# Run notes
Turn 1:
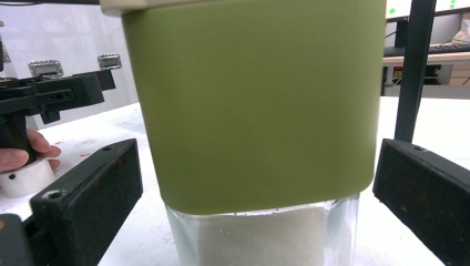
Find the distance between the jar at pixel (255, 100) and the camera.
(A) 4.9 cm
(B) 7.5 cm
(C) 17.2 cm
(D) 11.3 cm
A
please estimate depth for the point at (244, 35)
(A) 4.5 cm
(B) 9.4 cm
A
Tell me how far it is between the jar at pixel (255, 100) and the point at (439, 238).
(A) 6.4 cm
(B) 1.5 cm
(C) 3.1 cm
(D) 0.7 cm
A
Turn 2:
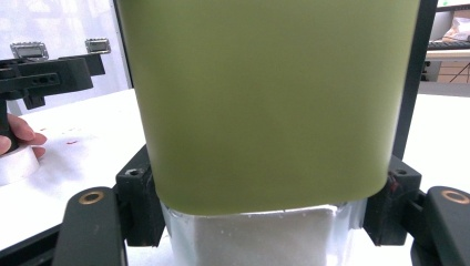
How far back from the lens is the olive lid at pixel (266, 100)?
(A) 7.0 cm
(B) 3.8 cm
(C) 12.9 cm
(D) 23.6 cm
B
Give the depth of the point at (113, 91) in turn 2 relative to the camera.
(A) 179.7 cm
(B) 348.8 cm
A
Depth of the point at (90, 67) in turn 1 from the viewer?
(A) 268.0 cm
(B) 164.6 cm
B
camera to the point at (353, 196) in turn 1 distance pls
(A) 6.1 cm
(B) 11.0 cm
A
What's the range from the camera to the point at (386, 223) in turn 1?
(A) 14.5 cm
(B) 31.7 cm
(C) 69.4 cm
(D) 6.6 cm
A
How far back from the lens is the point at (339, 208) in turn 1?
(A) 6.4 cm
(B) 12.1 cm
A
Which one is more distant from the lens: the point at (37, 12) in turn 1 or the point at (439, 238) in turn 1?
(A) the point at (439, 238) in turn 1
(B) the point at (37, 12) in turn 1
B
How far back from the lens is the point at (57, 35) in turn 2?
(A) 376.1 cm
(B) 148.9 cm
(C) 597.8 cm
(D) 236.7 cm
B
